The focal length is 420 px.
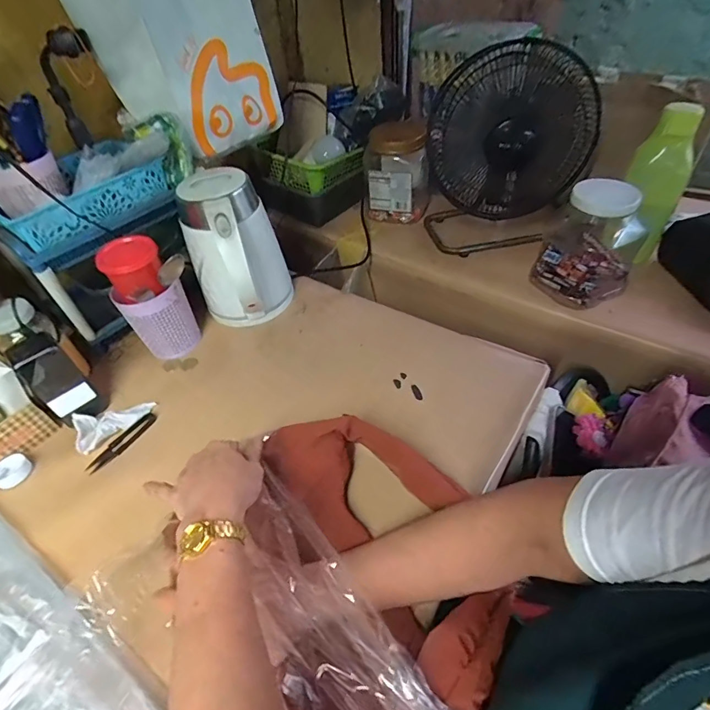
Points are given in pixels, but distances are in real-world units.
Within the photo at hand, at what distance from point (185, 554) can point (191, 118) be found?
25.49 inches

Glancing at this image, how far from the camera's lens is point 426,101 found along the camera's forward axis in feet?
3.143

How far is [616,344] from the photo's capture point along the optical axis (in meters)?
0.680

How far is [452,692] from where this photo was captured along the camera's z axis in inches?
11.42

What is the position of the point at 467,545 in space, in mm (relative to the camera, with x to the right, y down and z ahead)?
(95, 162, 358)

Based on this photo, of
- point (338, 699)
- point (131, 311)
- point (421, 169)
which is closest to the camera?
point (338, 699)

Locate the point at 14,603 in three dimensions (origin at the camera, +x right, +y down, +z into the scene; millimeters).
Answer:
(-346, 253, 430)

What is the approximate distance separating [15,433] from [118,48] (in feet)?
1.819

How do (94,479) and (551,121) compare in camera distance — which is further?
(551,121)

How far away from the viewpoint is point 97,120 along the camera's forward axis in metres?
0.704

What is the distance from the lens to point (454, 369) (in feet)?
2.020

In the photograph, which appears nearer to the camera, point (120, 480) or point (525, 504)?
point (525, 504)

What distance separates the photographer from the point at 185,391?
0.629 m

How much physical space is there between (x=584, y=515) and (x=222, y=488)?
0.285 m

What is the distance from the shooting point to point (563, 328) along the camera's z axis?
0.714 meters

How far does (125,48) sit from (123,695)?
0.784 m

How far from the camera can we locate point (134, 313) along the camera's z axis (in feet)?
1.987

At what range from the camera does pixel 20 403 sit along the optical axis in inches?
22.81

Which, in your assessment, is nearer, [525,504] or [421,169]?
[525,504]

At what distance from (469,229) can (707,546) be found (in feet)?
2.494

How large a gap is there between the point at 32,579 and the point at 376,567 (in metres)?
0.373

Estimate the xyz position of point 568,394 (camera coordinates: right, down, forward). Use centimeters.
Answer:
(32.9, 6.2, 65.2)

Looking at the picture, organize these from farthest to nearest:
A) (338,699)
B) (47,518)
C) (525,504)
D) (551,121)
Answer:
1. (551,121)
2. (47,518)
3. (525,504)
4. (338,699)
